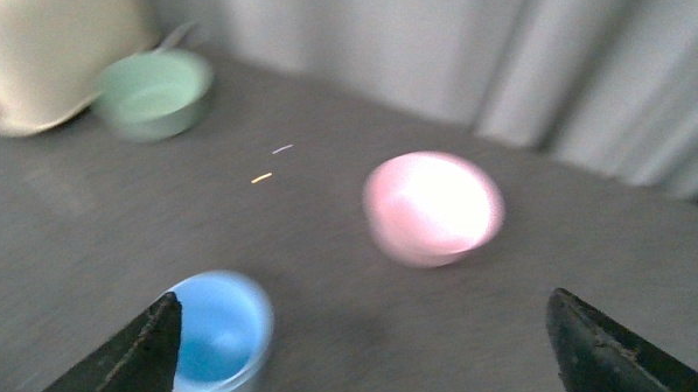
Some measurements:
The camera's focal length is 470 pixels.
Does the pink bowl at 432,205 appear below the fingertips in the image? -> No.
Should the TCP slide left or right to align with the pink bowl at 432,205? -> Right.
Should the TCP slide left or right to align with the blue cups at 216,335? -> Left.
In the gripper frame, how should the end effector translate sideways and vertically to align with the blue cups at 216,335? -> Left 3.5 inches / down 7.6 inches.
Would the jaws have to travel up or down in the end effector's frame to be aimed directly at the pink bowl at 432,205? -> Down.
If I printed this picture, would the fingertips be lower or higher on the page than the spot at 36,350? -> Higher.
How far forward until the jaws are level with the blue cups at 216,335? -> 6.9 inches.
